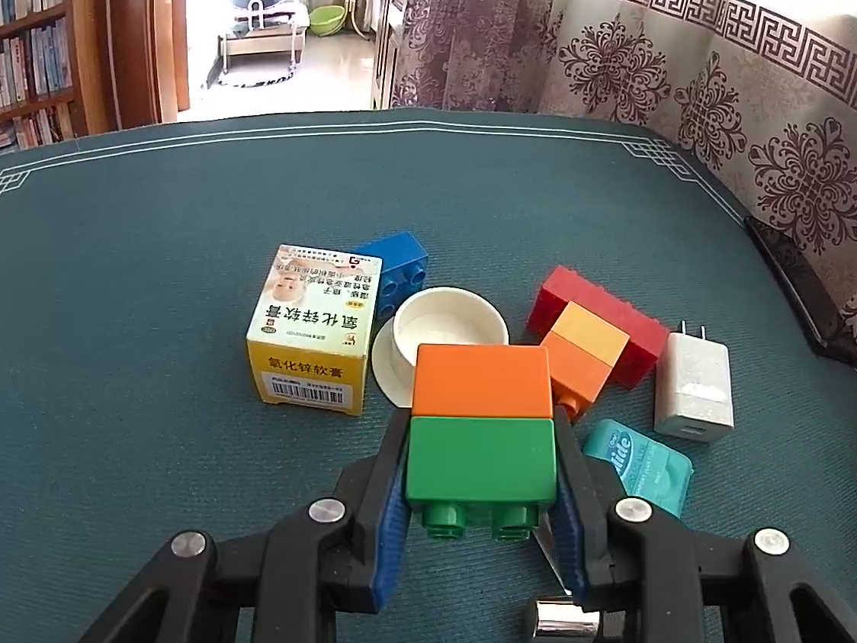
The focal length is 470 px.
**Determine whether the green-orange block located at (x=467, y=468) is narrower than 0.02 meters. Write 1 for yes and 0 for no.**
0

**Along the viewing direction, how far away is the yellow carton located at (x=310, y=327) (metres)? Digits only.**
0.158

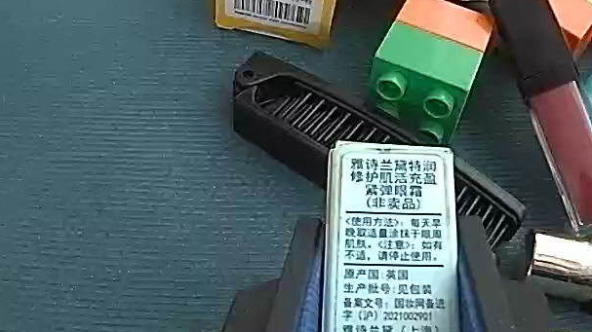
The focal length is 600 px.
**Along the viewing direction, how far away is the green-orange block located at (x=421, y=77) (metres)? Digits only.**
0.182

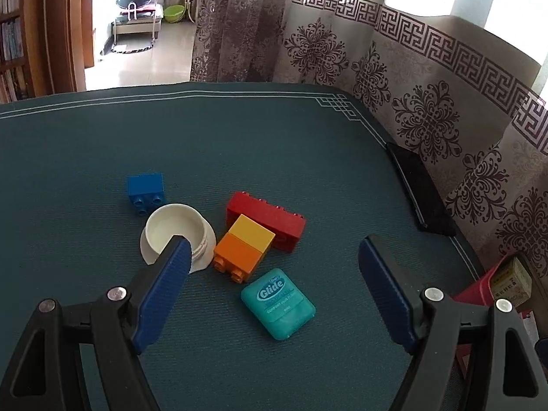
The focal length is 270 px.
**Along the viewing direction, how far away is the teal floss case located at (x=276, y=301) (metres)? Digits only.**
0.180

